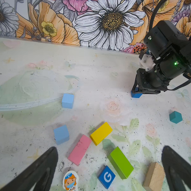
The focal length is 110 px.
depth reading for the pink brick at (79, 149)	26.2 cm
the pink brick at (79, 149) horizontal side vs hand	left
